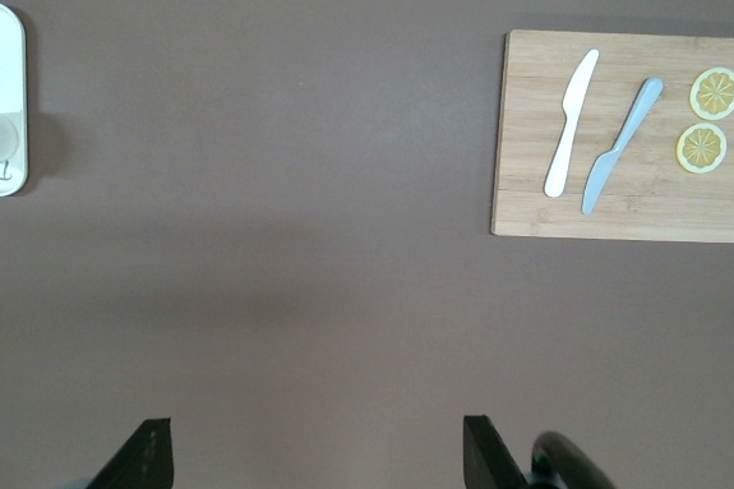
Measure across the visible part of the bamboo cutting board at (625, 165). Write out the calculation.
Real span ≈ 24.0 cm
Edges: (623, 238), (631, 35)
Span in pixels = √((631 − 623)² + (238 − 35)²) = 203 px
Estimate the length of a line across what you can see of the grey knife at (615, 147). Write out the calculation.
Real span ≈ 16.8 cm
Edges: (582, 205), (656, 78)
Span in pixels = √((656 − 582)² + (205 − 78)²) = 147 px
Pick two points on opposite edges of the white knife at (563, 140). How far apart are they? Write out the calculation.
Real span ≈ 17.1 cm
Edges: (550, 195), (587, 52)
Span in pixels = √((587 − 550)² + (195 − 52)²) = 148 px
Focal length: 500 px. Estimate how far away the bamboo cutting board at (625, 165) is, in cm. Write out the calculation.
Distance = focal length × real span / span in pixels = 500 × 24.0 / 203 = 59.1 cm
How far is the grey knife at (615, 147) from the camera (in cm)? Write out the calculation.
Distance = focal length × real span / span in pixels = 500 × 16.8 / 147 = 57.1 cm
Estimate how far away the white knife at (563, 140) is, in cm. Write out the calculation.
Distance = focal length × real span / span in pixels = 500 × 17.1 / 148 = 57.8 cm
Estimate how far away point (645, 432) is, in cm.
66.3
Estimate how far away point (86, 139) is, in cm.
59.2
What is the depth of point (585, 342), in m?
0.642
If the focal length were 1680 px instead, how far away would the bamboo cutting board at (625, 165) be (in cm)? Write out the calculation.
Distance = focal length × real span / span in pixels = 1680 × 24.0 / 203 = 198.6 cm
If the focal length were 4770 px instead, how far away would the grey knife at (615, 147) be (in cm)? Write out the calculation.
Distance = focal length × real span / span in pixels = 4770 × 16.8 / 147 = 545.1 cm
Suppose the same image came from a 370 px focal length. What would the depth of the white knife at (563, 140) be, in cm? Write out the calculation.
Distance = focal length × real span / span in pixels = 370 × 17.1 / 148 = 42.8 cm
